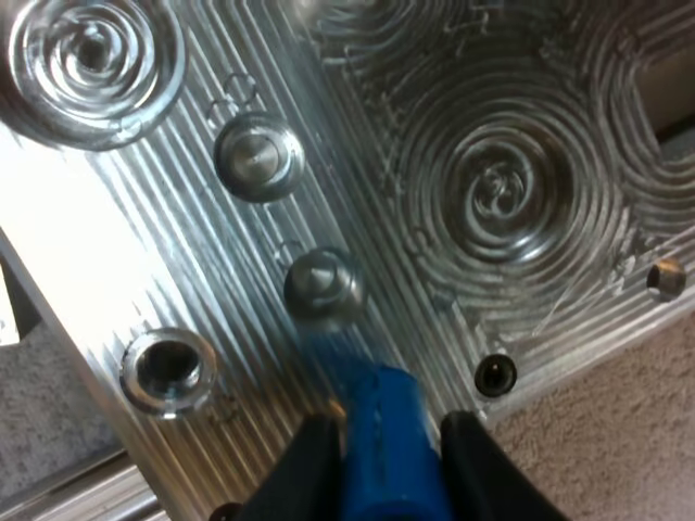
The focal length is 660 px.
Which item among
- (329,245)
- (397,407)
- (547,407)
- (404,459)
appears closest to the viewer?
(404,459)

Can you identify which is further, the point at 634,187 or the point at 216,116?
the point at 634,187

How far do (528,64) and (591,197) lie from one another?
0.033m

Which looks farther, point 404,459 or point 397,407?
point 397,407

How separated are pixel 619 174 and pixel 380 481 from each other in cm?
9.8

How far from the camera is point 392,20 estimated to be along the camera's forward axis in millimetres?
135

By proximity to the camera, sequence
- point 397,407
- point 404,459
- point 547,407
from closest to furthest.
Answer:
point 404,459, point 397,407, point 547,407

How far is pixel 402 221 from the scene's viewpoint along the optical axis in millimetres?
143

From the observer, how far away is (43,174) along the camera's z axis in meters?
0.128

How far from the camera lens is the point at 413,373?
0.149 meters

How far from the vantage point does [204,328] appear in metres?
0.138

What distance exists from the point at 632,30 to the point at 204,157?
0.319 feet

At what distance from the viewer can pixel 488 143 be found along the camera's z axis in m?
0.144

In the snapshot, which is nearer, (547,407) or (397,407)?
(397,407)

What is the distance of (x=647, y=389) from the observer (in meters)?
0.231

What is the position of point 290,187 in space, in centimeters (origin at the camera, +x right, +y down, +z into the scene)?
(-1.4, -1.7, 13.7)

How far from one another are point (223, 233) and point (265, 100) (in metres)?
0.028

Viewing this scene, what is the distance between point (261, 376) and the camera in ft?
0.466

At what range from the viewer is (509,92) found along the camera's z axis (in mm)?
143

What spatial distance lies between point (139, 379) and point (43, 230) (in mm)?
35

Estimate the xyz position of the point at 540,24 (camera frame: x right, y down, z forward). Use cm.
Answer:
(3.9, -5.2, 14.1)

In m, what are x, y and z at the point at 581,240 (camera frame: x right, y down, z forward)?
(0.052, -0.007, 0.153)

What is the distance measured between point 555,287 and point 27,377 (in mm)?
145
